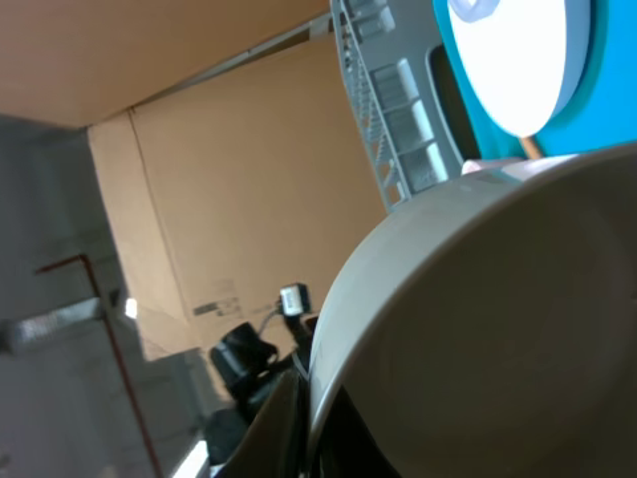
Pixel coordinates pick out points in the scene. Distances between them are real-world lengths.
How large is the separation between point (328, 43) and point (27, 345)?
103.18 inches

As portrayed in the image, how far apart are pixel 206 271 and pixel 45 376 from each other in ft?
6.908

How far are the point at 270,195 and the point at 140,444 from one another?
2.468 metres

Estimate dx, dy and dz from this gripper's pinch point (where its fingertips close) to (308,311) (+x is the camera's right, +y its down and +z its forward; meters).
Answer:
(-0.011, 0.063, 0.485)

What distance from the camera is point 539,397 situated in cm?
13.9

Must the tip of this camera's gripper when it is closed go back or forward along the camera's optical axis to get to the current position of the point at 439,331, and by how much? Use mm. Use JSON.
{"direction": "forward", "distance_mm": 39}

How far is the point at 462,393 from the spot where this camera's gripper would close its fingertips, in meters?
0.067

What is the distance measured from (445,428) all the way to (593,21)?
24.7cm

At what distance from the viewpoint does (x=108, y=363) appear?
282.9 centimetres

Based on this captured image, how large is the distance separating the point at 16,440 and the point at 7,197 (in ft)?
4.878

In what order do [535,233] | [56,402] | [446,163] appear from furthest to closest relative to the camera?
1. [56,402]
2. [446,163]
3. [535,233]

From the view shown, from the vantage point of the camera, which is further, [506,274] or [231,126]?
[231,126]

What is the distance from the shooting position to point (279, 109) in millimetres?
1230

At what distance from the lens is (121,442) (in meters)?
2.828

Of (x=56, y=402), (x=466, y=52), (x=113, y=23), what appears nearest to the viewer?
(x=466, y=52)

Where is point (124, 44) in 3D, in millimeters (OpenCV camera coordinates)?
(-359, -359, 779)

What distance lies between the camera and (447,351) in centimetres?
13.6

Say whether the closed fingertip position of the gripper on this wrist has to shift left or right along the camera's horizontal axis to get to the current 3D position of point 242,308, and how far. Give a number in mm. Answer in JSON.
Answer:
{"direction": "left", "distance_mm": 224}

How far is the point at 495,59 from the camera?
0.369 m

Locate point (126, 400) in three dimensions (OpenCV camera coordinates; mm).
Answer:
(-1293, 1086, 2857)

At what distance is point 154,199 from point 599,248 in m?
1.294

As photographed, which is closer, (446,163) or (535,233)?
(535,233)

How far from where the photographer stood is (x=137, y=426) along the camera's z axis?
2.871 metres

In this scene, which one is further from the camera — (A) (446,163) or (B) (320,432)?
(A) (446,163)

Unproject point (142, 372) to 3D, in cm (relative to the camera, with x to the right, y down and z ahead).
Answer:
(-119.6, 90.6, 289.0)

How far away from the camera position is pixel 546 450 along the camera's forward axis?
14.0cm

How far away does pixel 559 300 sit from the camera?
133mm
